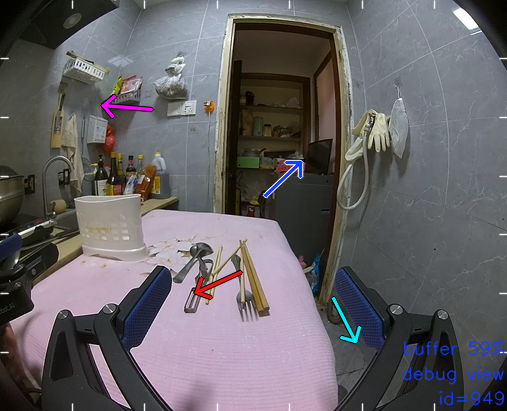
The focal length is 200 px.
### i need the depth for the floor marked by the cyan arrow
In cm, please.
82

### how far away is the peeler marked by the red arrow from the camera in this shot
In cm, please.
27

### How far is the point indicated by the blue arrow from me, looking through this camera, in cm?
204

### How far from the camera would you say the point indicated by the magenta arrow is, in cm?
81

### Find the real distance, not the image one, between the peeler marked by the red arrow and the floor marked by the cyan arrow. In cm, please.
108

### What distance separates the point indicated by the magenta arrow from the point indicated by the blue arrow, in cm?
190

